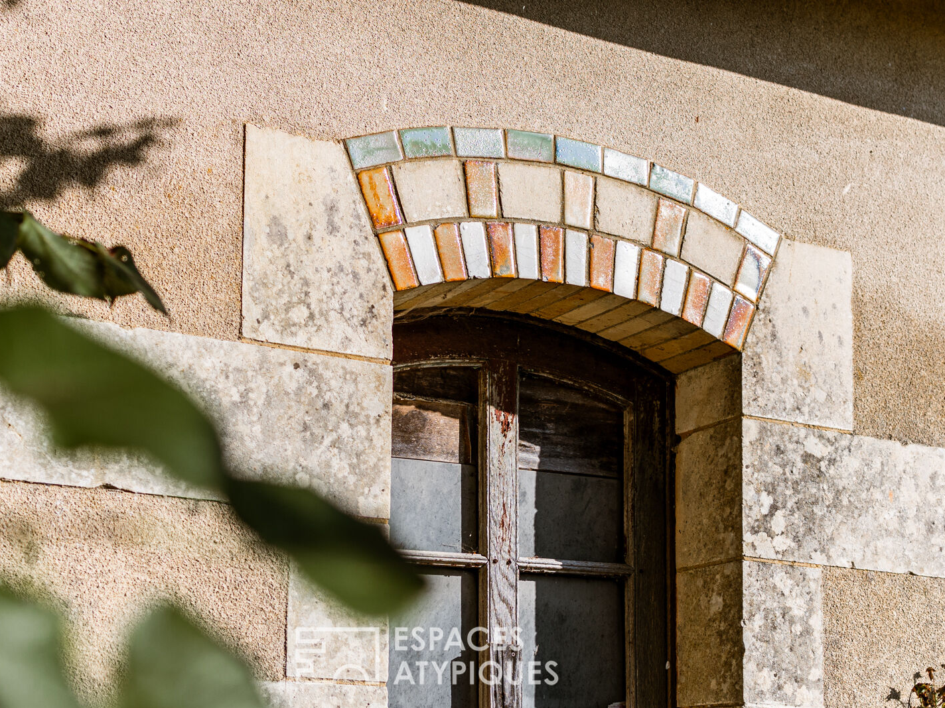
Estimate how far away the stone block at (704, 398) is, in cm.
310.5
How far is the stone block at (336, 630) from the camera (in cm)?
236.7
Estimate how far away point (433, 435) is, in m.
2.957
